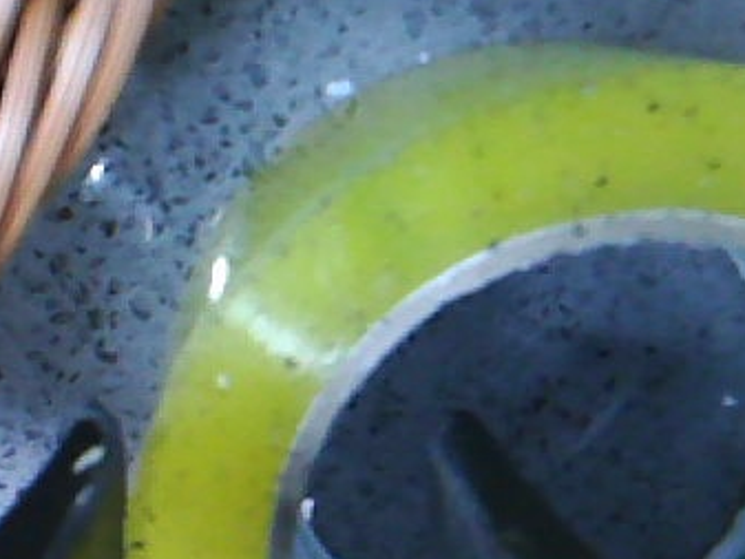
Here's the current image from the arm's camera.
| remaining gripper advance to the yellow tape | 0.9 cm |
| the yellow tape L-R distance from jaws | 2.1 cm right |
| Vertical direction from the gripper axis to the yellow tape in wrist view | up |
